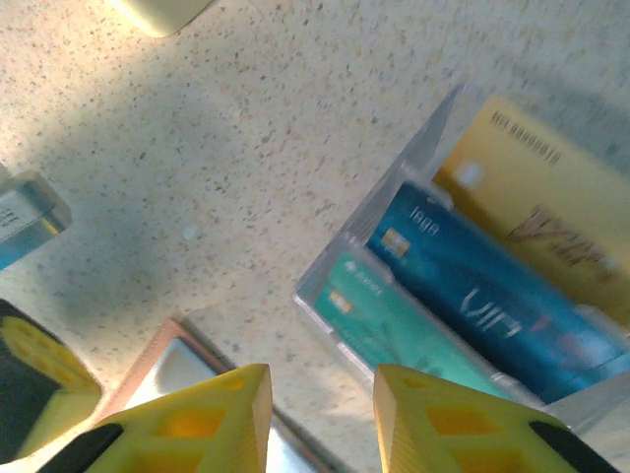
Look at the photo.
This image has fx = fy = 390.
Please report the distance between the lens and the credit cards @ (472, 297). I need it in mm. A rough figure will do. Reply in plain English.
The camera is separated from the credit cards @ (472, 297) by 141 mm.
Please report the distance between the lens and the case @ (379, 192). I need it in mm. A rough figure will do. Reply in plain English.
The camera is separated from the case @ (379, 192) by 145 mm.
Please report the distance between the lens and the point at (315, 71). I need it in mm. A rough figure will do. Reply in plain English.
The camera is separated from the point at (315, 71) by 218 mm.
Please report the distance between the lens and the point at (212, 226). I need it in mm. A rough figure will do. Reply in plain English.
The camera is separated from the point at (212, 226) by 224 mm.
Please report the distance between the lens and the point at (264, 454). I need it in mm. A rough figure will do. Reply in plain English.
The camera is separated from the point at (264, 454) by 84 mm.
